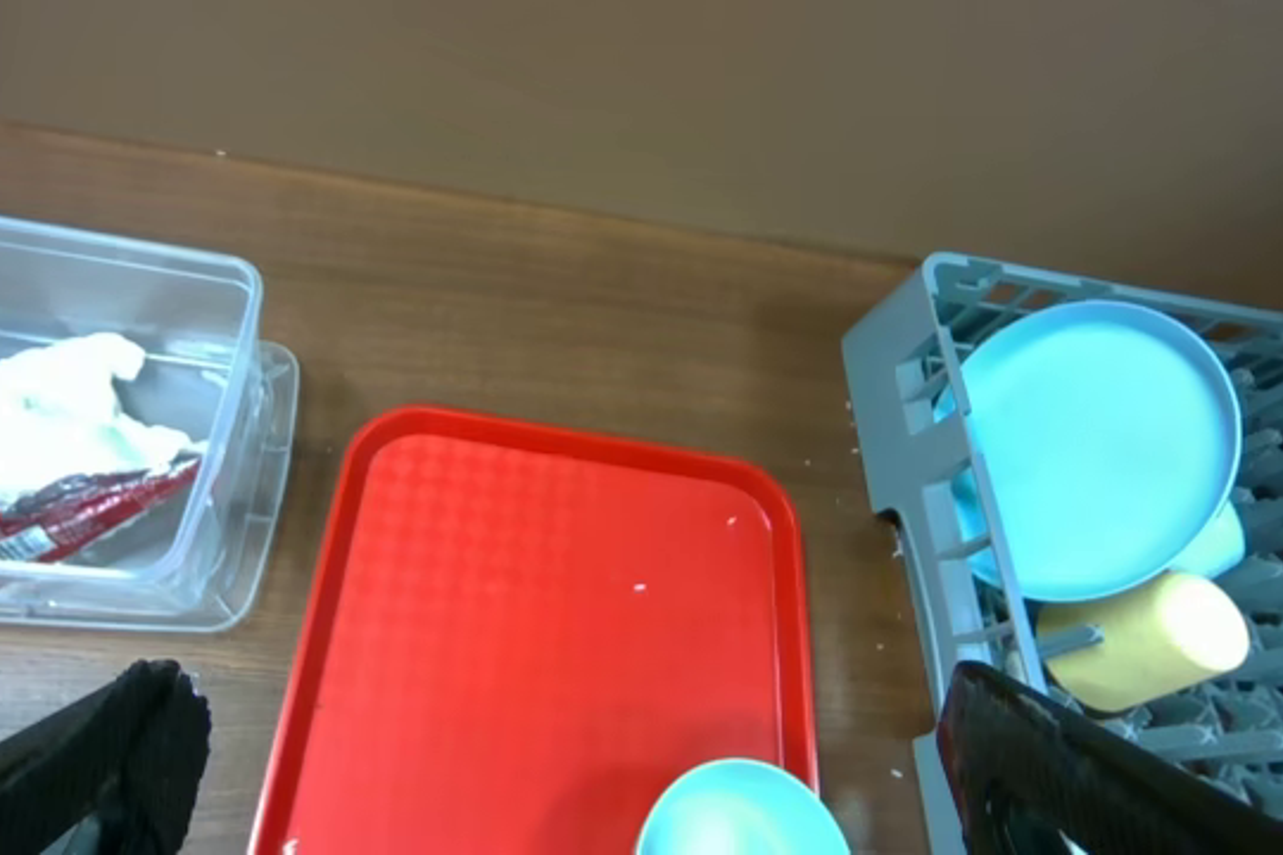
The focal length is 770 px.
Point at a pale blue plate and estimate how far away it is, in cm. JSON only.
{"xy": [1096, 452], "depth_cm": 45.4}
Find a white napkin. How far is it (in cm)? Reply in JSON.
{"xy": [39, 407], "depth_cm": 40.6}
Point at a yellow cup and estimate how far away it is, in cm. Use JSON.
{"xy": [1146, 640], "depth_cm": 42.8}
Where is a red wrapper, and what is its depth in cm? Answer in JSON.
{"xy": [62, 504], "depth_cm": 38.2}
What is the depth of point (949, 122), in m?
0.562
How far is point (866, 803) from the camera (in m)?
0.455
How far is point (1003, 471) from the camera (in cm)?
49.7
